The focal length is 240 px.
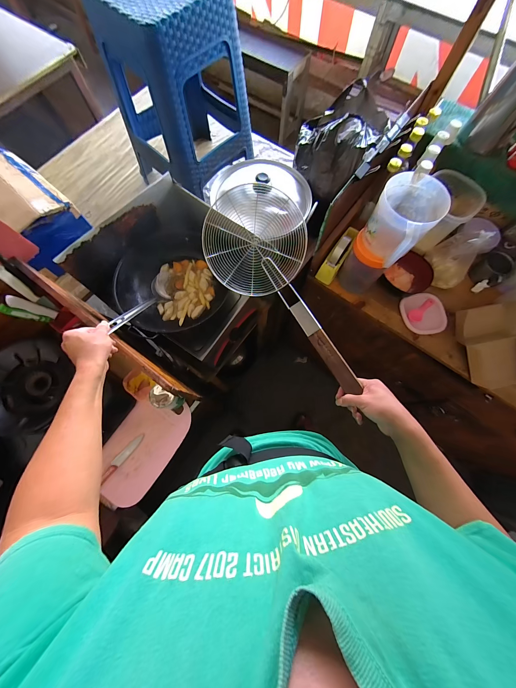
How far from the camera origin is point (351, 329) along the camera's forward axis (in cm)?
94.4

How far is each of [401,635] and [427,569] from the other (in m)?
0.056

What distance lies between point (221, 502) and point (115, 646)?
0.398 feet

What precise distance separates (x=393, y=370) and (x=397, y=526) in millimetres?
832

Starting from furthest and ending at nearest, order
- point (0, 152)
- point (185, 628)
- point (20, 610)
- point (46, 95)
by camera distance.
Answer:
point (46, 95) > point (0, 152) > point (20, 610) > point (185, 628)

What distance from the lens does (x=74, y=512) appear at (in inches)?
13.03

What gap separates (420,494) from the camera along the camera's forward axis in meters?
0.382

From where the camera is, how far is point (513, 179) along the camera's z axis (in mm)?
708

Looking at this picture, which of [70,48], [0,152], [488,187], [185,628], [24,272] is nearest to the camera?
[185,628]

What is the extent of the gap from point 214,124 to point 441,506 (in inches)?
60.06

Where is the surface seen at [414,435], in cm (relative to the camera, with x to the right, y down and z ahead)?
(25.1, 14.6, 39.0)

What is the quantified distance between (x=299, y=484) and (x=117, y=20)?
1.036 metres

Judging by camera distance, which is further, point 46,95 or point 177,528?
point 46,95

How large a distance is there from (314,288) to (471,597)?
829 millimetres

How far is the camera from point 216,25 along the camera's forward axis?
625 mm

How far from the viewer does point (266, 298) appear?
3.197 feet

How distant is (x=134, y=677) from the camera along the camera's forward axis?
0.146 meters

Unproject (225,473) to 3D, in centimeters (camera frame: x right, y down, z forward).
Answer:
(-4.5, 17.7, 33.2)

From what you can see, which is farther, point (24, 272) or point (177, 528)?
point (24, 272)

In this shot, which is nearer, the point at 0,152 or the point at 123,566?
the point at 123,566

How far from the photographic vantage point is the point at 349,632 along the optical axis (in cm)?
14.0

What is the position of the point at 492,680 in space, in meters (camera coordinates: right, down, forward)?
(0.129, 0.186, 0.135)

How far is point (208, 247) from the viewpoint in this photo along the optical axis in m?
0.557
